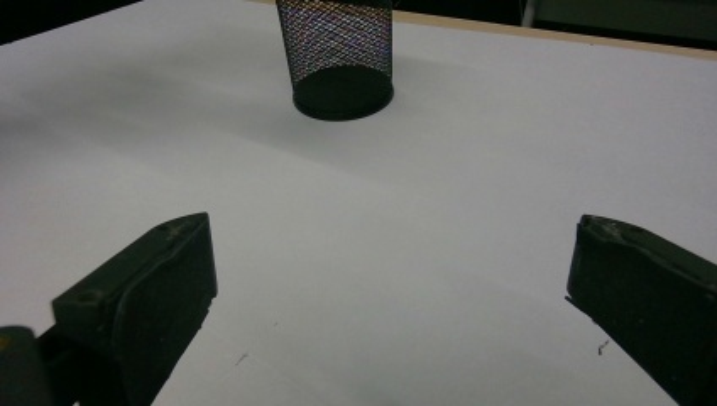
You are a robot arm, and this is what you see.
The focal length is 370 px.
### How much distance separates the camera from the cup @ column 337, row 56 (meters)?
0.246 m

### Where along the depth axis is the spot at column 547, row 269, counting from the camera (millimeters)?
174 mm

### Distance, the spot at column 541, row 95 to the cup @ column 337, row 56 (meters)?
0.163 m

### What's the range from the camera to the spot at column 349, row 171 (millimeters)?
235 mm

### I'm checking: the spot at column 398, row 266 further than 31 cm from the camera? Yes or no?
no

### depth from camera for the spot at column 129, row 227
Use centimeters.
21.2 cm

